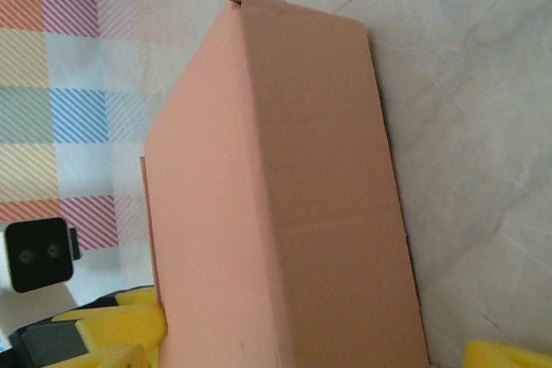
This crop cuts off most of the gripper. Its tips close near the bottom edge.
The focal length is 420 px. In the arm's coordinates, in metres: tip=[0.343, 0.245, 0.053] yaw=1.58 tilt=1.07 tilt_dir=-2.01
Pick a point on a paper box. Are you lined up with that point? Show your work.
Paper box: at (284, 268)
Where the gripper would land if it went straight down: (335, 355)
Error right in the picture: about -0.009 m
Error up in the picture: about 0.020 m
Picture right, in the arm's axes = (cos(yaw), sin(yaw)) = (cos(1.58), sin(1.58)) = (-0.009, 1.000)
Picture up, in the arm's axes = (-sin(yaw), cos(yaw)) = (-1.000, -0.009)
Move = error right * picture right + error up * picture up = -0.009 * (-0.009, 1.000) + 0.020 * (-1.000, -0.009) = (-0.020, -0.009) m
Goal = tip + move = (0.343, 0.245) + (-0.020, -0.009) = (0.323, 0.236) m
Distance to move = sqrt((-0.020)^2 + (-0.009)^2) = 0.022 m
Lined up (within 0.02 m)? 0.022 >= 0.02, so no
